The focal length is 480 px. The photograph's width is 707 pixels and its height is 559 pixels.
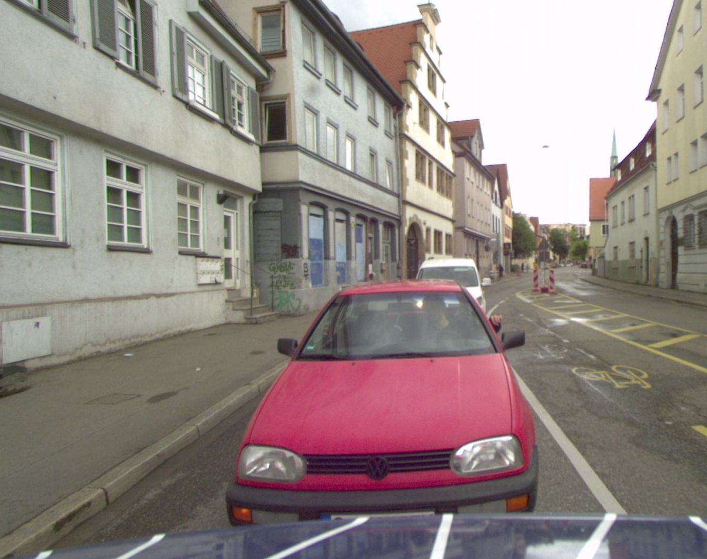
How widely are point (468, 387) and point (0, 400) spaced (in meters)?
5.59

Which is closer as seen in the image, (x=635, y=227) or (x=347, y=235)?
(x=347, y=235)

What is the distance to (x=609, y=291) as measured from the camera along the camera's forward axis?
970 inches

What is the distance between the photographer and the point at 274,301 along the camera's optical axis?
15.1 metres

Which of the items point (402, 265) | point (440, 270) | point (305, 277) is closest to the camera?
point (440, 270)

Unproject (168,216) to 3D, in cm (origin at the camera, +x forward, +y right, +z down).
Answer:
(1076, -360, -129)

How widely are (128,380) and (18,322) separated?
149cm

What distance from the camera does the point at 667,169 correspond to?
22.8 meters

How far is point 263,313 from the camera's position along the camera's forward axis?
13714mm

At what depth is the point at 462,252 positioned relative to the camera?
120ft

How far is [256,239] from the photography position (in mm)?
15352

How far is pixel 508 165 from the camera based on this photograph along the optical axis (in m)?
59.4

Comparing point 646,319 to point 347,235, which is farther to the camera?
point 347,235

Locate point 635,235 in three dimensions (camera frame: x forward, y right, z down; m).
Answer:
(29.37, 19.04, -2.99)

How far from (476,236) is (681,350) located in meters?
33.6

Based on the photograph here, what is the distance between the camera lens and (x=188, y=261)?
1146cm

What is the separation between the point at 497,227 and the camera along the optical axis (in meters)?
52.0

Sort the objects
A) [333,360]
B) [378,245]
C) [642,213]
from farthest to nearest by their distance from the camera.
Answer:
[642,213], [378,245], [333,360]

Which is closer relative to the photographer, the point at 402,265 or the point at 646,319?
the point at 646,319

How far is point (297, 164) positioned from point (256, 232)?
240 centimetres

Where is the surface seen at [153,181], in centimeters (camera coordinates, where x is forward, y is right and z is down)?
(1029, -372, -190)

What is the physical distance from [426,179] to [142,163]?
19.6 meters

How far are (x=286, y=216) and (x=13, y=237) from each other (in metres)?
7.83
